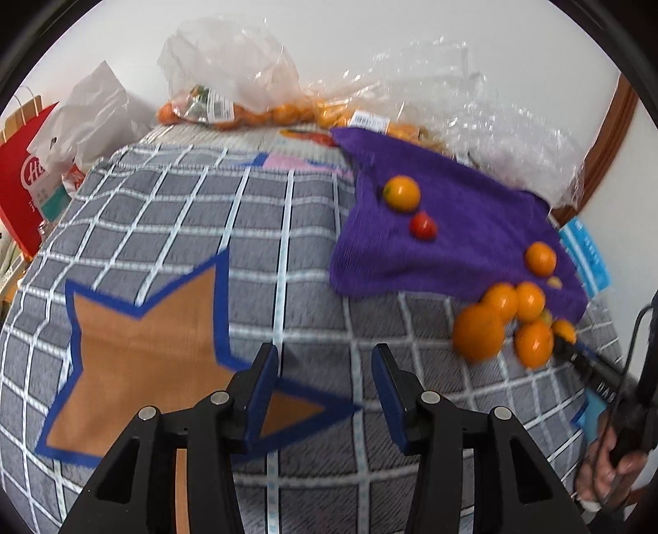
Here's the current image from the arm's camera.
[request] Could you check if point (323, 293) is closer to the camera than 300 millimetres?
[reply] yes
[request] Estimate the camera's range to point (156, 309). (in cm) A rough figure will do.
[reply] around 12 centimetres
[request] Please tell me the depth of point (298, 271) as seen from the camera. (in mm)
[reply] around 158 millimetres
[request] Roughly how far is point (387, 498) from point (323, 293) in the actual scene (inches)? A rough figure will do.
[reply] around 5 inches
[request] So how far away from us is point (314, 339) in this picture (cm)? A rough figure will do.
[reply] around 13 centimetres
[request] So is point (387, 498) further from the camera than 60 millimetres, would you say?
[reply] yes
